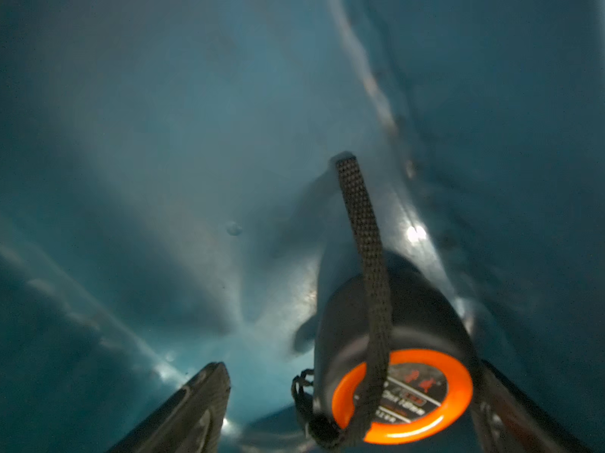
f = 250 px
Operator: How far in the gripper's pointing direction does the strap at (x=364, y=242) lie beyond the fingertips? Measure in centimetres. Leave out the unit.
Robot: 0.8
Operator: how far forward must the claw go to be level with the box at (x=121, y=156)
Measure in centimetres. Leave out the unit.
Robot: 1.9
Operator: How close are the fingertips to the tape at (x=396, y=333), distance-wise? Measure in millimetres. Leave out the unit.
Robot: 34
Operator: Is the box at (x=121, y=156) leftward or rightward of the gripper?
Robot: left
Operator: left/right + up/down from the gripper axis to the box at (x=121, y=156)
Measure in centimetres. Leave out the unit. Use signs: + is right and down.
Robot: -6.8, -7.0
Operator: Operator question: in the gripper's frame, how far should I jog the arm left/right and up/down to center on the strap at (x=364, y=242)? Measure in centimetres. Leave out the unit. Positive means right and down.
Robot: 0.9, -4.7
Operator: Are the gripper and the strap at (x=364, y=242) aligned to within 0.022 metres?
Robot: no
